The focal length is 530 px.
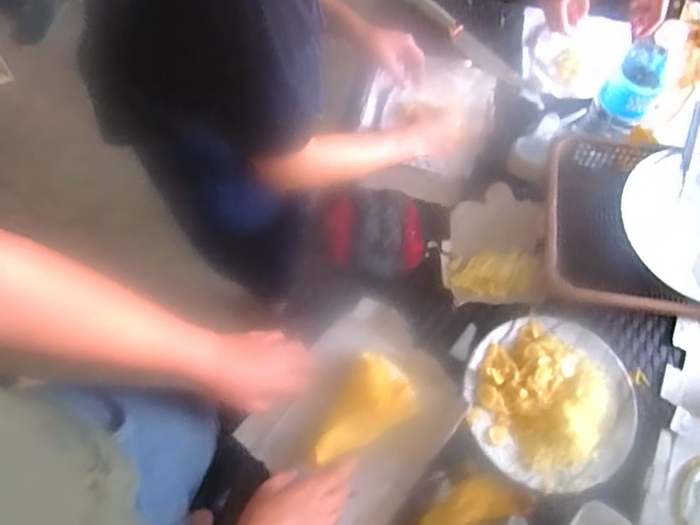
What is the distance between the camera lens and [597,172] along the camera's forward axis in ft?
2.941

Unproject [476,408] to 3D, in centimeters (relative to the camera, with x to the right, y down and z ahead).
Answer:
(17.6, 20.3, 73.5)

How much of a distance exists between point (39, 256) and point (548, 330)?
652 mm

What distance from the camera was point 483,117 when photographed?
0.966m

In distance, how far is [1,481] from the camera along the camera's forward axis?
334mm

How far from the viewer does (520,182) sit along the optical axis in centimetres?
85.2

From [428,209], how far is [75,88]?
1796mm

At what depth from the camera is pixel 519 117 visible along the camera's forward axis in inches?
38.28

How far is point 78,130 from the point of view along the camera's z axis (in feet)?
6.704

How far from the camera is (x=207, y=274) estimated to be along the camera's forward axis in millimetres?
1907

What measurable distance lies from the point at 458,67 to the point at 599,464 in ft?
2.358

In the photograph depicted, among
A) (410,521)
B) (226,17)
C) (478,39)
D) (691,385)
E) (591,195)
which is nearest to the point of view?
(226,17)

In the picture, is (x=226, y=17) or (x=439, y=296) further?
(x=439, y=296)

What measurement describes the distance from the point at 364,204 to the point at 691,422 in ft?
1.941

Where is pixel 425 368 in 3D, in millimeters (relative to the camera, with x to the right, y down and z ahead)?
(107, 152, 758)

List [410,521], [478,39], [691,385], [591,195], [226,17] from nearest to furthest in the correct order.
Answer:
[226,17], [410,521], [691,385], [591,195], [478,39]

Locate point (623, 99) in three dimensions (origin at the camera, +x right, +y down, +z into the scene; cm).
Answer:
(41.5, -24.8, 79.7)

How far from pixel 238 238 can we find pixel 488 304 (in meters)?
0.419

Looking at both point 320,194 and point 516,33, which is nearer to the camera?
point 320,194

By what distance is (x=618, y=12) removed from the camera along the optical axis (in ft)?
3.881

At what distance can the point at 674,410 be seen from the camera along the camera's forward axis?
77.3cm

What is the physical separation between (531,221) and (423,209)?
176 mm

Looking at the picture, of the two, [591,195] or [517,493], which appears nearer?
[517,493]
